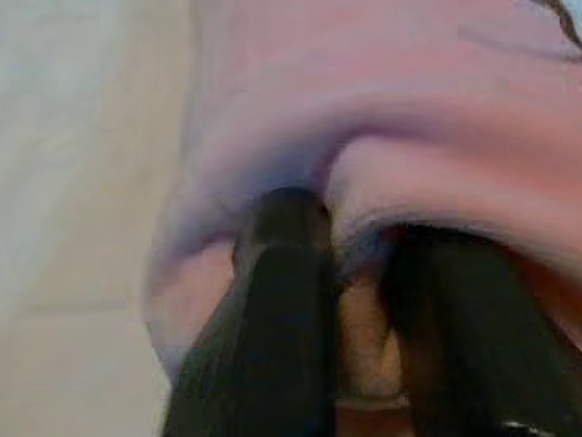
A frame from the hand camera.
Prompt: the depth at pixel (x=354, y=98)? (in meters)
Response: About 0.092 m.

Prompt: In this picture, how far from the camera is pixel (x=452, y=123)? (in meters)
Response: About 0.085 m.

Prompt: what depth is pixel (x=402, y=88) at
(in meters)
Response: About 0.090 m.

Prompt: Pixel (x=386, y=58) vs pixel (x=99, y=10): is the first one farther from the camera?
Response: No.

